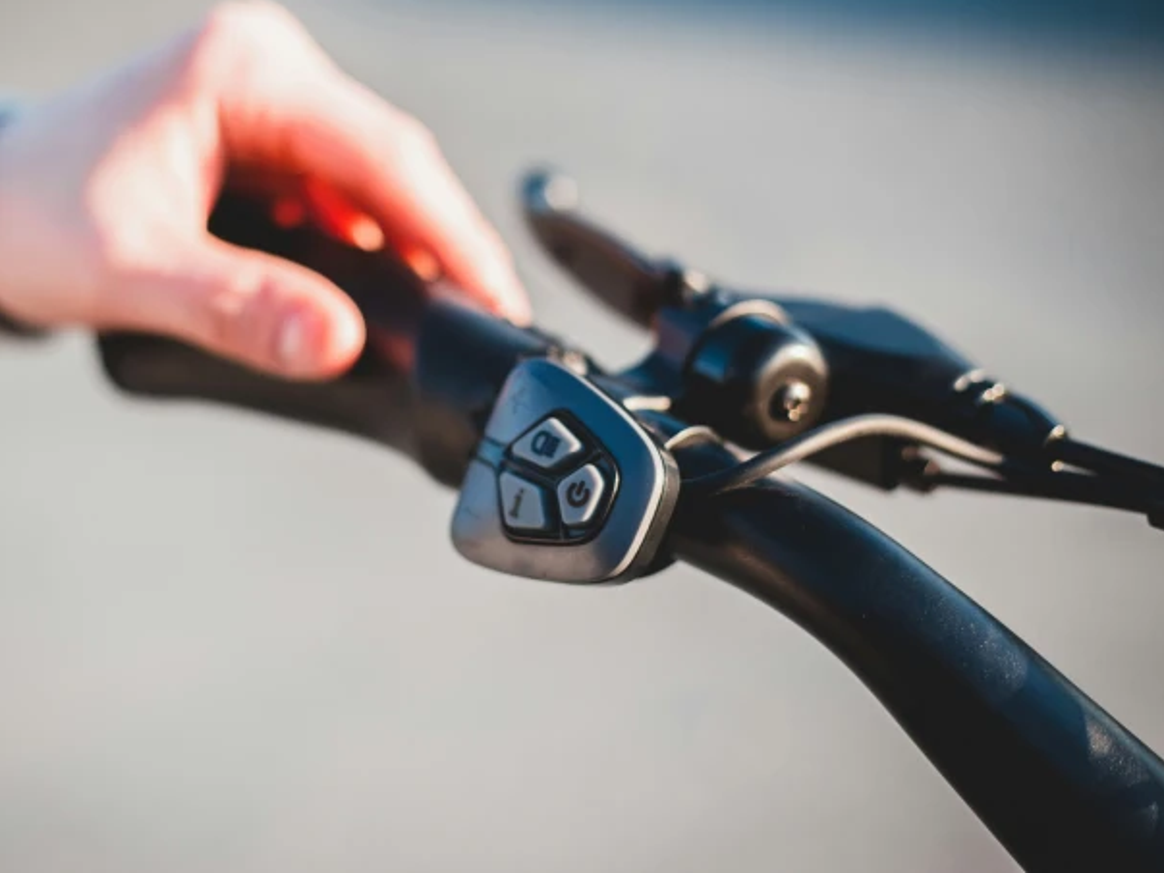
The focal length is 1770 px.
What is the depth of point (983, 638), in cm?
30.2
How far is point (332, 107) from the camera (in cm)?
48.2
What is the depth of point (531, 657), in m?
0.564
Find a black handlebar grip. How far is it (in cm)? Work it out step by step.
Pixel: (292, 398)
Opposite edges: (99, 344), (415, 333)
Span in pixels = sqrt((415 - 99)**2 + (344 - 333)**2) = 316 px
Real span ~ 8.1 cm
Depth = focal length * real span / span in pixels = 1770 * 8.1 / 316 = 45.4 cm
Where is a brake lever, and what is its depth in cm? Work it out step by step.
Pixel: (601, 253)
Opposite edges: (522, 190), (670, 306)
Span in pixels = sqrt((670 - 522)**2 + (306 - 190)**2) = 188 px
Real span ~ 5.0 cm
Depth = focal length * real span / span in pixels = 1770 * 5.0 / 188 = 47.1 cm
